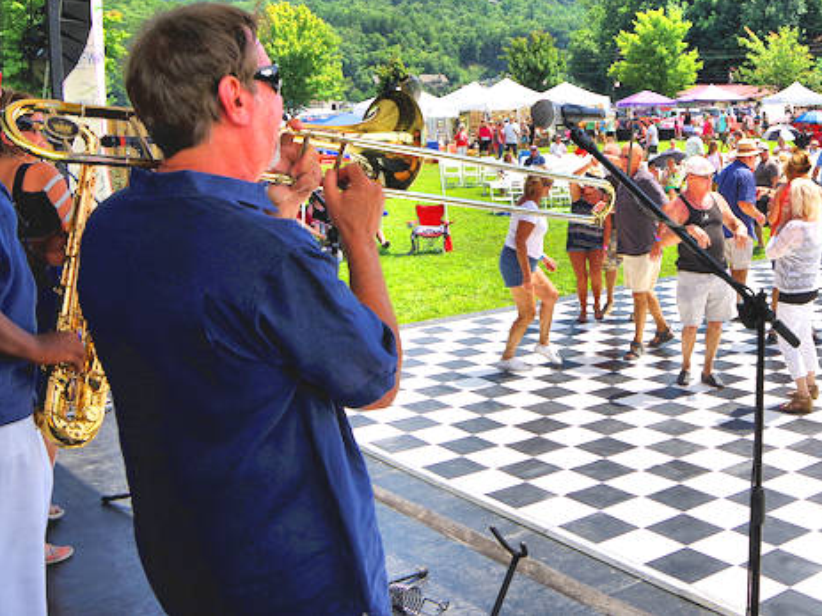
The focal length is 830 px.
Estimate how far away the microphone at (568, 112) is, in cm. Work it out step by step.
Edges: (530, 113), (606, 113)
Actual size parallel to the image plane ≈ 28.4 cm
Size in the image = 606 - 530 = 76 px
Distance = focal length · actual size / size in the image = 830 · 28.4 / 76 = 310.2 cm
